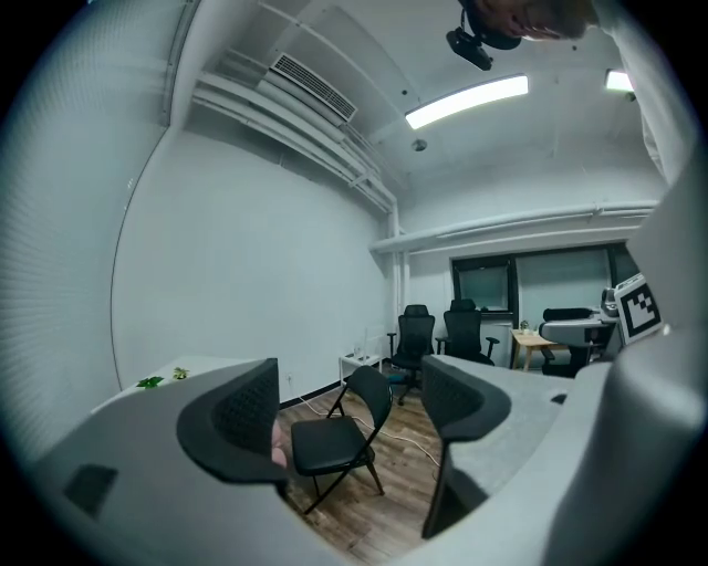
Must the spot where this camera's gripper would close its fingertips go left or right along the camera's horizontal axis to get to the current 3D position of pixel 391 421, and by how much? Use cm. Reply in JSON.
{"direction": "right", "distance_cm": 36.7}

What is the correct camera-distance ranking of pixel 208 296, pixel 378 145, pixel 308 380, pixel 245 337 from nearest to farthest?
pixel 208 296 < pixel 245 337 < pixel 308 380 < pixel 378 145

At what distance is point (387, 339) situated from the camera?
291.1 cm

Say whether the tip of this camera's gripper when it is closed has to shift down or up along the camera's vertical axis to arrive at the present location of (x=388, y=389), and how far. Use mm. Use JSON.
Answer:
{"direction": "down", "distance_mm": 463}

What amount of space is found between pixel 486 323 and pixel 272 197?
3.349m

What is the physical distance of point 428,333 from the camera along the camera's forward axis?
2137 millimetres

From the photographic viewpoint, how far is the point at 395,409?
58.82 inches

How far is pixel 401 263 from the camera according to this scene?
9.110 feet

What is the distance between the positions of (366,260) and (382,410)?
2267mm

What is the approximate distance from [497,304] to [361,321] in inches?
88.35

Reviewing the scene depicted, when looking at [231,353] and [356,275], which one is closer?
[231,353]

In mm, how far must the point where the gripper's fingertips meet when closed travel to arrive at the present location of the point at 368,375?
914

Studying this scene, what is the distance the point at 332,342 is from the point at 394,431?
47.59 inches

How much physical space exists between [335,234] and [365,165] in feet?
3.326

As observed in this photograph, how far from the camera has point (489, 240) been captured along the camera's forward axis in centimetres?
204.5

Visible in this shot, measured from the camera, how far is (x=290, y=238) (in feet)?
5.554

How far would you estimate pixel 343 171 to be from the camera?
6.277 feet

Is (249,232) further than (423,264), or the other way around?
(423,264)

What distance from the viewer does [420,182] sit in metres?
2.601

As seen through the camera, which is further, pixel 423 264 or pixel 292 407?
pixel 423 264

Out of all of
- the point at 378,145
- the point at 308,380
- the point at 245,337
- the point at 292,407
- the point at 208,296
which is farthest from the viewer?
the point at 378,145

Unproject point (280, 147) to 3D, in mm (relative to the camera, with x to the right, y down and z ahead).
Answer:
(-860, -1598, 1588)

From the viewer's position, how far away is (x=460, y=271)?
8.287 feet

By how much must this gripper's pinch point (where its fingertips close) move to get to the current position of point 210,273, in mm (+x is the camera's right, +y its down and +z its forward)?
(-1152, -108, 998)

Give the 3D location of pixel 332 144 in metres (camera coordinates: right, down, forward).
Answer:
(-0.212, -1.465, 1.484)

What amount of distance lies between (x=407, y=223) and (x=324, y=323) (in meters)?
2.120

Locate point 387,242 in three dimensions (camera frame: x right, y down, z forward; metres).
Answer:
(0.549, -0.584, 2.497)
